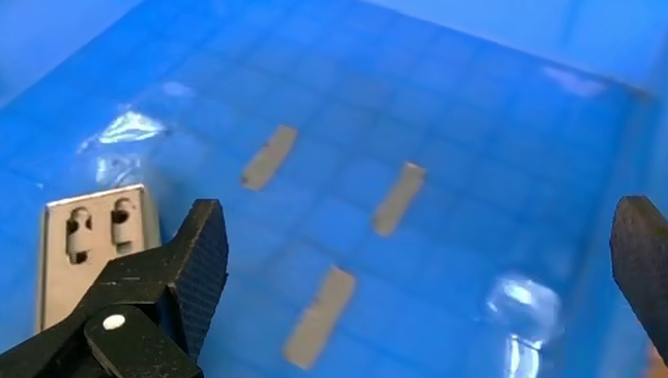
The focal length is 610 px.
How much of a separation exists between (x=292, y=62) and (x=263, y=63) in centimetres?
1.8

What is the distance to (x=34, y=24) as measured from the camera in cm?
35.5

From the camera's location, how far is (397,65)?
0.367 metres

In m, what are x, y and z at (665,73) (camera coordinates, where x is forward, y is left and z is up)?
(0.289, -0.165, 0.057)

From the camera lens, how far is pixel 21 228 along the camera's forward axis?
0.300 m

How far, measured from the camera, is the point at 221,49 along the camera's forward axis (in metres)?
0.380

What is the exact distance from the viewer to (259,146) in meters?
0.327

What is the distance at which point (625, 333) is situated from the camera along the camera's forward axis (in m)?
0.196

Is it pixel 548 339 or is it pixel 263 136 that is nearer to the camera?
pixel 548 339

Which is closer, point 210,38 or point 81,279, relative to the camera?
point 81,279

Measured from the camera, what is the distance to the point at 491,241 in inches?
11.15

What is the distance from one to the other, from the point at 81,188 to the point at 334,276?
138 mm

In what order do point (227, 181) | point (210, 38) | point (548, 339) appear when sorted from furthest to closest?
point (210, 38), point (227, 181), point (548, 339)

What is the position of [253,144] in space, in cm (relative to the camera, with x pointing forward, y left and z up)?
(32.9, 4.2, 2.4)

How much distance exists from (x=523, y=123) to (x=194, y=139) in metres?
0.180

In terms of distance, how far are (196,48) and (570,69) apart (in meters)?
0.231

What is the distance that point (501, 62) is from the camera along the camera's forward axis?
36.6cm

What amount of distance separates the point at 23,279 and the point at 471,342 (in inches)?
7.89

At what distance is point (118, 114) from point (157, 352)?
27.0 cm

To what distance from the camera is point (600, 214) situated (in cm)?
28.6

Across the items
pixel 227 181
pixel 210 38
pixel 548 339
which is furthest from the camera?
pixel 210 38

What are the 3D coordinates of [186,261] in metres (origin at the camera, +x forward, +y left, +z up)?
(0.130, 0.031, -0.015)
